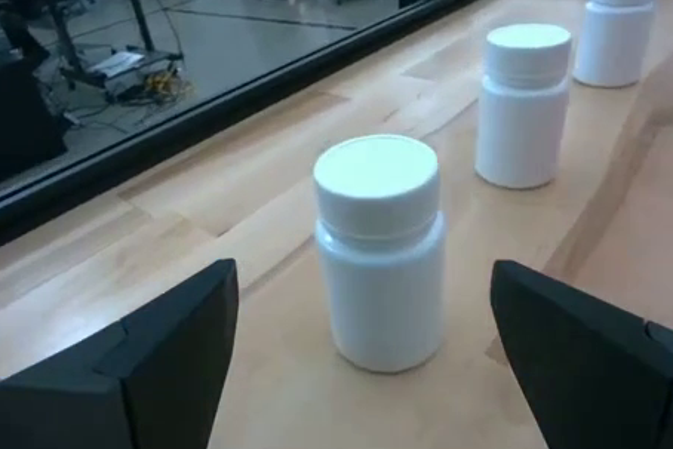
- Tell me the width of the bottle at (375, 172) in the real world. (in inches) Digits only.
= 1.4
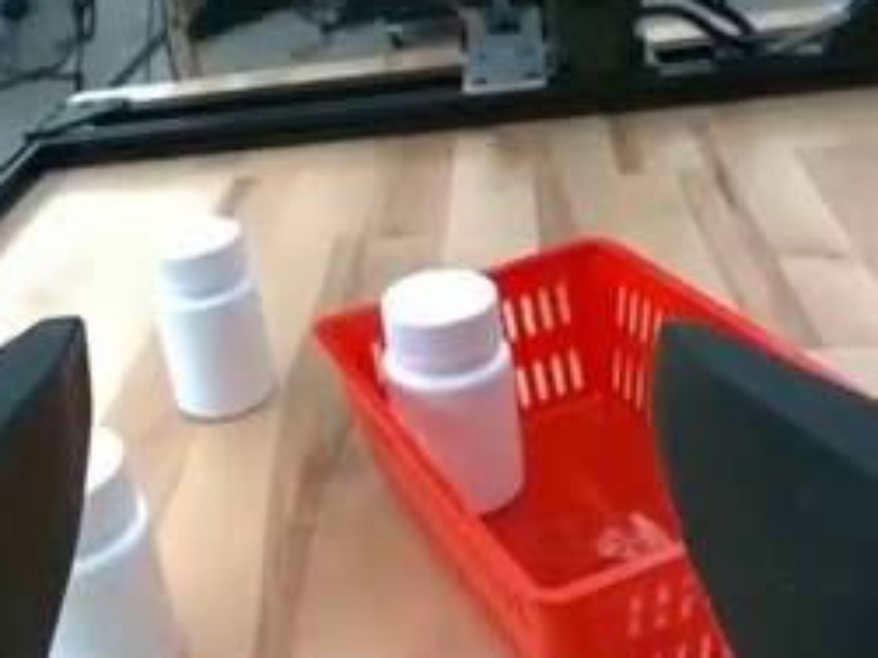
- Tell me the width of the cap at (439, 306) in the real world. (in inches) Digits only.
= 1.3
